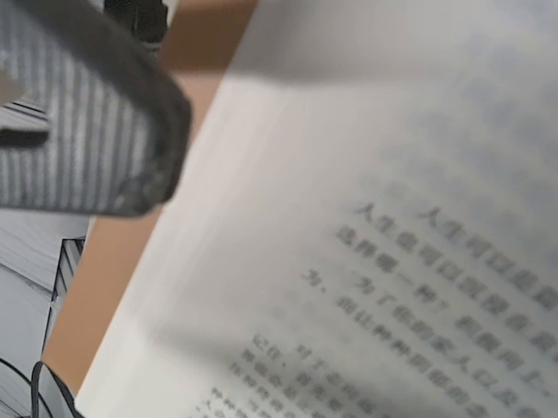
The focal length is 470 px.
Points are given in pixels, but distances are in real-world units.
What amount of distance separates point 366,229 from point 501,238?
0.019m

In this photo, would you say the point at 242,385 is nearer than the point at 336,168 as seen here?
No

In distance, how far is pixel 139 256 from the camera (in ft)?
0.372

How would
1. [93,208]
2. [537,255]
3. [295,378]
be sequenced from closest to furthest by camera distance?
[93,208] < [537,255] < [295,378]

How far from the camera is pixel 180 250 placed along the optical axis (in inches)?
4.21

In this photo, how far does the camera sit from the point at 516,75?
70mm

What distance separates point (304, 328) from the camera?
0.329 ft

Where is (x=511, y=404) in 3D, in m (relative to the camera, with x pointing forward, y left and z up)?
(0.090, -0.036, -0.029)

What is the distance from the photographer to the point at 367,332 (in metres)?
0.095

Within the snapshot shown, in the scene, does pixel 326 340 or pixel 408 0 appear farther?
pixel 326 340

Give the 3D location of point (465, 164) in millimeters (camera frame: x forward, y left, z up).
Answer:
(78, -26, 6)

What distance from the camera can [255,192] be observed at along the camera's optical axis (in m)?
0.094

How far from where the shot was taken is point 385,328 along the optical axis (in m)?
0.093

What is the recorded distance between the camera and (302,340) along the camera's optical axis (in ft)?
0.332

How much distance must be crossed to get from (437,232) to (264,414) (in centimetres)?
5.5

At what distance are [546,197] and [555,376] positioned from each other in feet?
0.091

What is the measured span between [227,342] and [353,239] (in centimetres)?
3.9

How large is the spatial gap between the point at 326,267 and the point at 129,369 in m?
0.065

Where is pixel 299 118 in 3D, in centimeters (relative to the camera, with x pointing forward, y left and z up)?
(8.5, -0.3, 1.5)

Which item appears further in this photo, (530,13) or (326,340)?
(326,340)

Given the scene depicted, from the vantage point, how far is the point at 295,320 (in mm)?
100

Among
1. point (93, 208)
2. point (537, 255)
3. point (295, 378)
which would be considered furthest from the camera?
point (295, 378)
